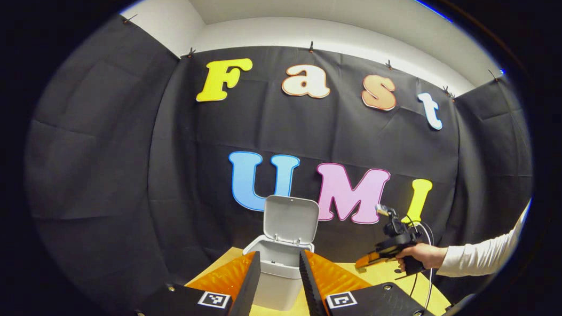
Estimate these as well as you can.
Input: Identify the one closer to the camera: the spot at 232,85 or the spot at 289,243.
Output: The spot at 289,243
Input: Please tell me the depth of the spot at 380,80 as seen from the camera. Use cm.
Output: Around 74.1 cm
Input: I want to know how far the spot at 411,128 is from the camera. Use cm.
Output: Around 70.5 cm
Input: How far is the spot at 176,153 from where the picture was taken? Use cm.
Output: Around 76.8 cm
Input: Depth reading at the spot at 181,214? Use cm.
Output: Around 75.8 cm
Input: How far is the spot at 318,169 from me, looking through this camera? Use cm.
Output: Around 74.6 cm
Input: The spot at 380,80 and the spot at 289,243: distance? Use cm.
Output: Around 100.6 cm
